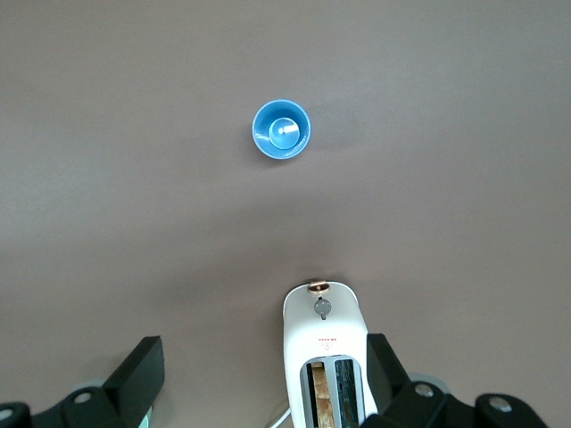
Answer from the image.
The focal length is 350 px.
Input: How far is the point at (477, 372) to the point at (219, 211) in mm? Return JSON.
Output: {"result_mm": 581}
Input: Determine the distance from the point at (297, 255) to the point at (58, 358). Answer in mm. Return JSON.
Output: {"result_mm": 535}
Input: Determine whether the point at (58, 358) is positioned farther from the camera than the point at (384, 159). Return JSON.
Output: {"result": true}
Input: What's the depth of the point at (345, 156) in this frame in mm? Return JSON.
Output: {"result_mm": 595}
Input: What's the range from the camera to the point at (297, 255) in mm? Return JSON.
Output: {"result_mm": 631}
